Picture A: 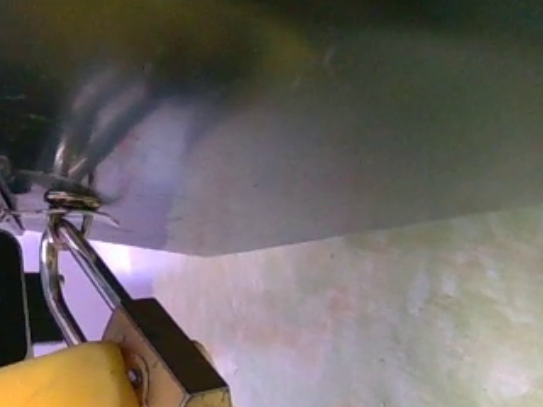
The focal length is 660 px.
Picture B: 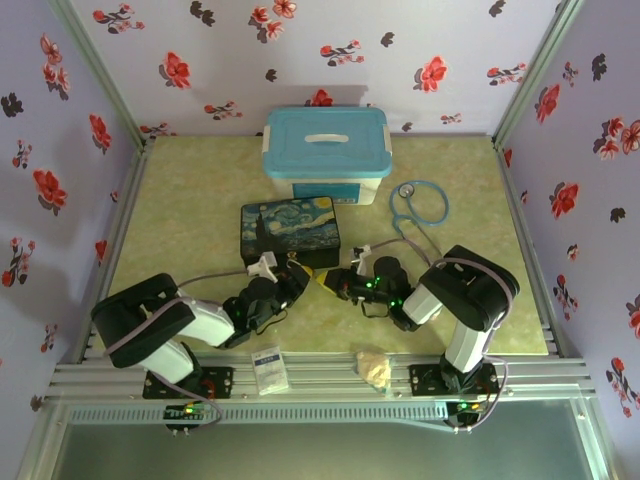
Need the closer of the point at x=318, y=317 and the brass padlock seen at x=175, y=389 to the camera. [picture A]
brass padlock seen at x=175, y=389

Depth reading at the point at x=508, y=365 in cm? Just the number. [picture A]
13.7

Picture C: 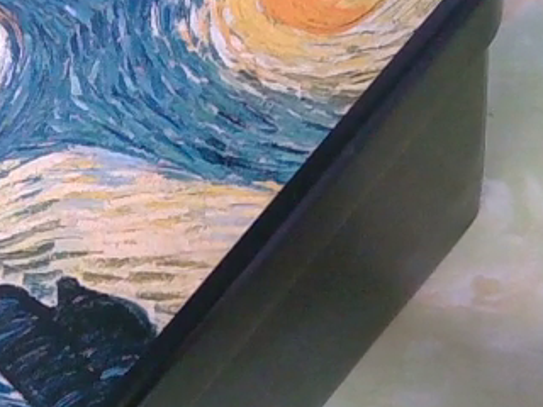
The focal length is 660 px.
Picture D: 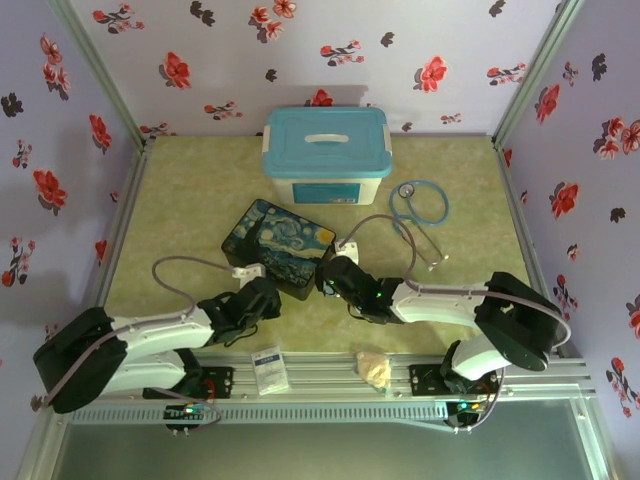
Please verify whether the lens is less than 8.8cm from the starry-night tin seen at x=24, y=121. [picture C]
nope

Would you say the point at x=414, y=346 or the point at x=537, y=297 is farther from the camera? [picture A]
point at x=414, y=346

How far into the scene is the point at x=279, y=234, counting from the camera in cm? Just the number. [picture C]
9.7

